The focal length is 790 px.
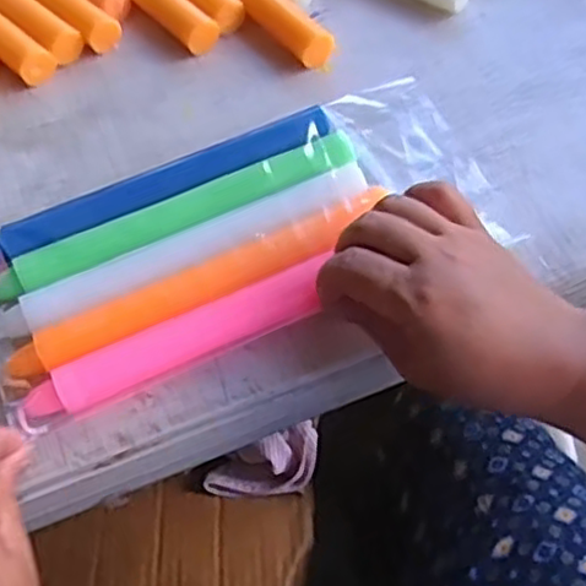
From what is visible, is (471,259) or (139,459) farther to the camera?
(139,459)

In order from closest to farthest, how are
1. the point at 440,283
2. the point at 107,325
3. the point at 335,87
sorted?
1. the point at 440,283
2. the point at 107,325
3. the point at 335,87

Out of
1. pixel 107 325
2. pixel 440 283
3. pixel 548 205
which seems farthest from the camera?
pixel 548 205

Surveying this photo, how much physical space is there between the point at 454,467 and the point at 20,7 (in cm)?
42.2

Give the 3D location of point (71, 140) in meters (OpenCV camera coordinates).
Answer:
(-0.134, -0.093, 0.478)

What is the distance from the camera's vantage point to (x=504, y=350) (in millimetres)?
333

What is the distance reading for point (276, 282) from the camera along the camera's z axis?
15.01 inches

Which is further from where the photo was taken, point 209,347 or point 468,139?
point 468,139

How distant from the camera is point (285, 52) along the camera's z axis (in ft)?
1.630

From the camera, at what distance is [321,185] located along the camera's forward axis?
420 mm

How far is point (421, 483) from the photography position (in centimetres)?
56.9

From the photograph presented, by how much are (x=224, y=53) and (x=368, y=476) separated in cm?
33.3

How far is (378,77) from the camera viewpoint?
0.486 meters

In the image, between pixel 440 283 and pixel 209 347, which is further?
pixel 209 347

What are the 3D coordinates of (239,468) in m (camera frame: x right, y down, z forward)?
(-0.042, 0.139, 0.632)

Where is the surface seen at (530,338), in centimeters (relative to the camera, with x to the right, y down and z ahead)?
(10.0, 1.9, 33.8)

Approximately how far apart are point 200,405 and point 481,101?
248 millimetres

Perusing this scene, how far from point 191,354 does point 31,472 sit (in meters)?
0.092

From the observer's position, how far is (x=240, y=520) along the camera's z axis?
24.38 inches

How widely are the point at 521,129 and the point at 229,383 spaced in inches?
8.95

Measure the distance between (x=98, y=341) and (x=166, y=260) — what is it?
0.052 m

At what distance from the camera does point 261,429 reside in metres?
0.395

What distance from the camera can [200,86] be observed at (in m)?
0.493
